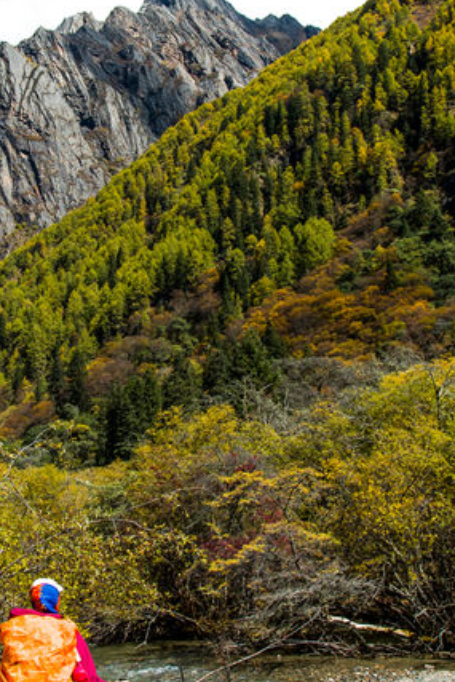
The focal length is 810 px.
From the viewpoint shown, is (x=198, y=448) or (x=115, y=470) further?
(x=115, y=470)

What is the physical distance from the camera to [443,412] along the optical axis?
30624mm

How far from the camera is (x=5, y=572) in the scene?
422 inches

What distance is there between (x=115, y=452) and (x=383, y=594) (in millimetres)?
39157

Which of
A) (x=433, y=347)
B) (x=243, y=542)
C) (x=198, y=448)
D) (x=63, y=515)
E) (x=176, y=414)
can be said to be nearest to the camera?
(x=63, y=515)

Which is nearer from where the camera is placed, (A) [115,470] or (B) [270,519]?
(B) [270,519]

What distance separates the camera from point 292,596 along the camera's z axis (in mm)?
23954

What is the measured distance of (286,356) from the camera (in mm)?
75043

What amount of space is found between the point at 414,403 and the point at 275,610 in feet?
38.2

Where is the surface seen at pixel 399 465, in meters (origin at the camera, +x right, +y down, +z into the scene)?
(4.95, 3.62, 24.57)

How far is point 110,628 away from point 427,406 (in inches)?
565

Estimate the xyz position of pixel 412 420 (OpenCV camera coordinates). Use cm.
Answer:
(653, 283, 3009)

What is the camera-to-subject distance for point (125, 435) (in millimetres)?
62619

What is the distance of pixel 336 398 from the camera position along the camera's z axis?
44.6 m

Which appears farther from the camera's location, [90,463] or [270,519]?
[90,463]

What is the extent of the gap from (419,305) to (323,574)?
48.9m

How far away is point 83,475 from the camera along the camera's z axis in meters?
45.7

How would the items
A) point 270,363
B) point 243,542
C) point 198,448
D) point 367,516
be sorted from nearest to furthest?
point 367,516 → point 243,542 → point 198,448 → point 270,363

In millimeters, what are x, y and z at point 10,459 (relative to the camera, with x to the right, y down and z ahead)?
(-3199, 1739, 11689)

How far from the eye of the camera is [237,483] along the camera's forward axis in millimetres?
30332

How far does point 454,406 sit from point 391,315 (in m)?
40.6

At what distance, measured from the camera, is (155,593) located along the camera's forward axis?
15952 millimetres

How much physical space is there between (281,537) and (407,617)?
4716 millimetres
